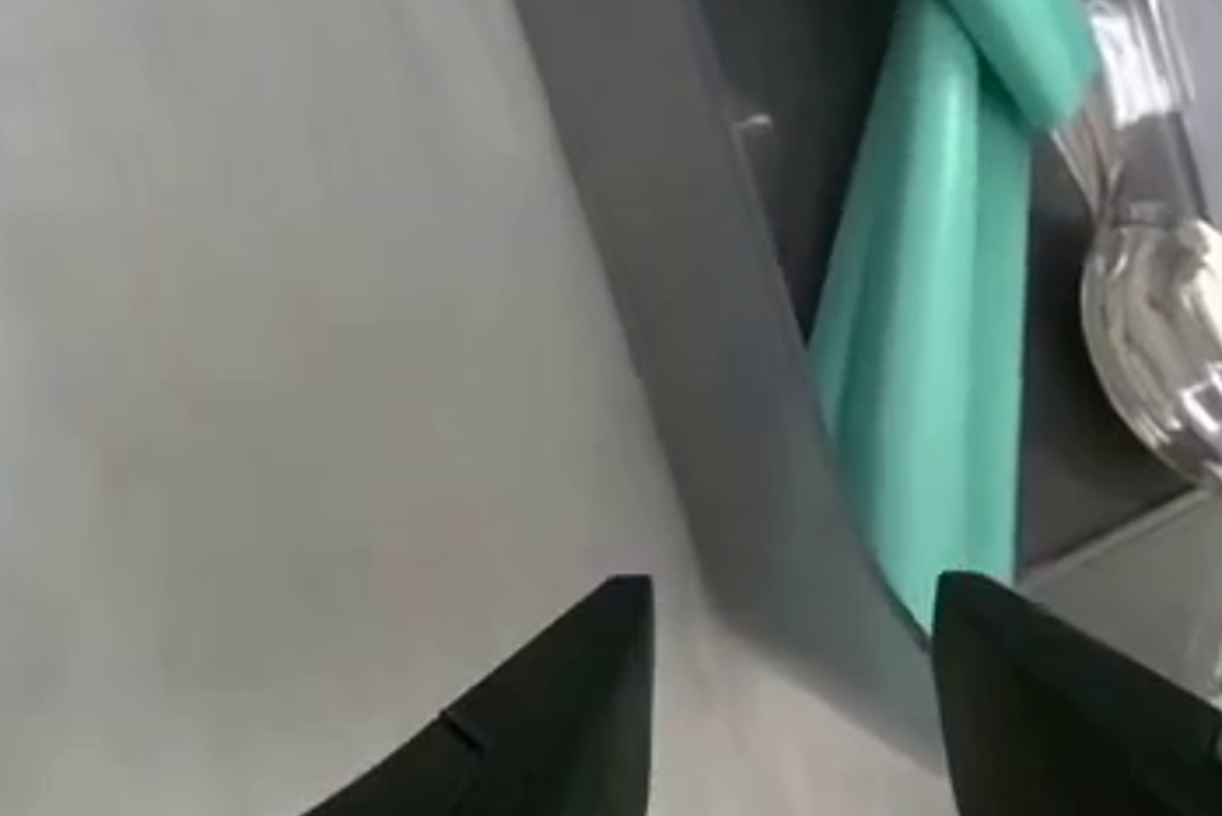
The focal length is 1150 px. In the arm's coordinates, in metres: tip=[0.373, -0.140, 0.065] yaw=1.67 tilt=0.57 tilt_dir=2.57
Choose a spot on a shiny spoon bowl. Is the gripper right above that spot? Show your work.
Shiny spoon bowl: pixel (1192, 344)
Where the gripper would land: (616, 606)
Error right in the image ≈ 0.097 m
Error up in the image ≈ 0.044 m
Image right, in the arm's axes = (cos(yaw), sin(yaw)) = (cos(1.67), sin(1.67)) = (-0.099, 0.995)
Image up, in the arm's axes = (-sin(yaw), cos(yaw)) = (-0.995, -0.099)
Move = error right × image right + error up × image up = 0.097 × (-0.099, 0.995) + 0.044 × (-0.995, -0.099) = (-0.053, 0.092) m
Target = tip + move = (0.373, -0.140) + (-0.053, 0.092) = (0.320, -0.048) m
Distance to move = √((-0.053)² + 0.092²) = 0.106 m
Lined up (within 0.02 m)? 0.106 ≥ 0.02, so no
